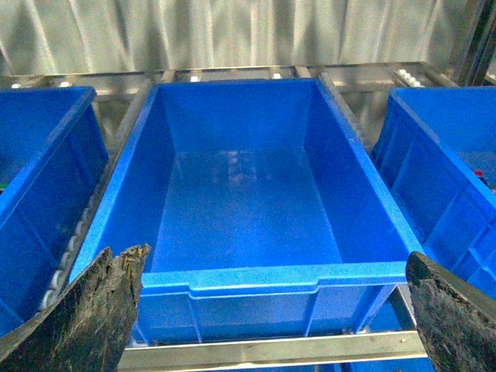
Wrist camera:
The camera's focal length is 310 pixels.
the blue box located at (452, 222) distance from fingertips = 439 millimetres
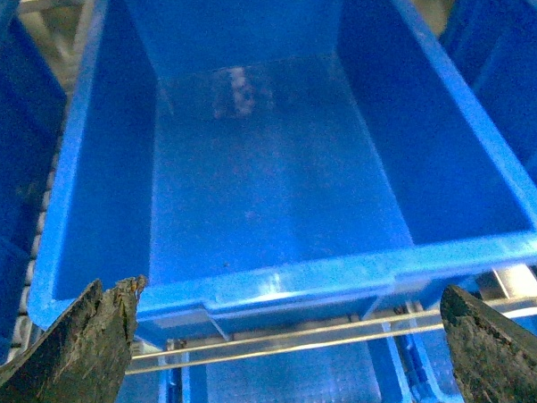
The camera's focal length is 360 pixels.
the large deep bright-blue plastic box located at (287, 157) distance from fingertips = 406 millimetres
